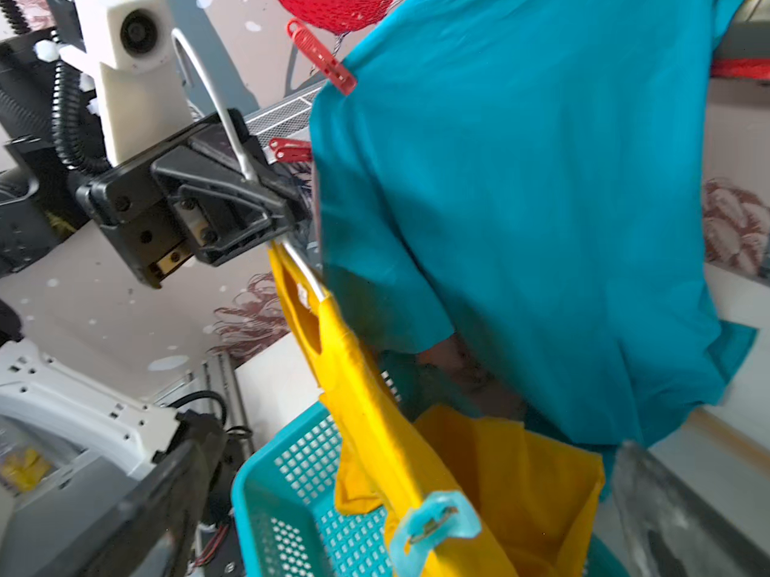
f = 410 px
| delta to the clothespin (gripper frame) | 0.057 metres to the left; 0.060 metres up; 0.224 metres forward |
